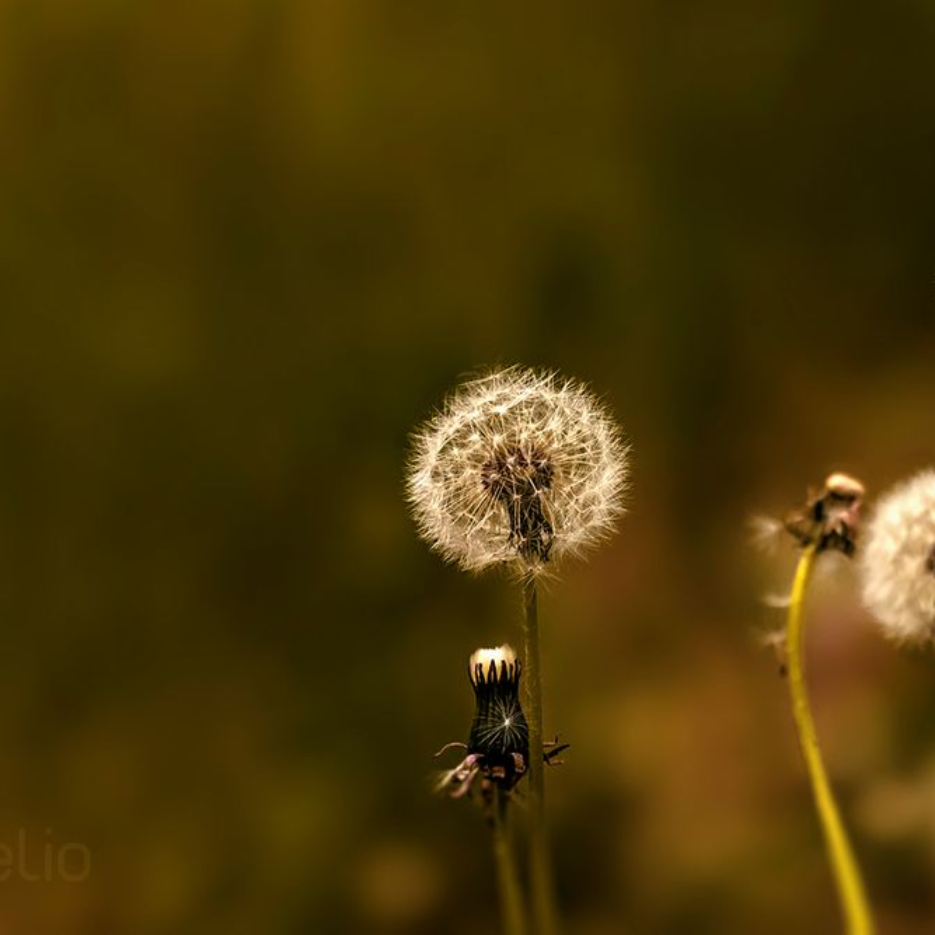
> What would you say the width of the white fluffy seed head at pixel (516, 471) is, in centimeters?
4.4 cm.
> What's the distance to the white fluffy seed head at pixel (516, 471) from the camera position, in centimeters?
36.8 cm.
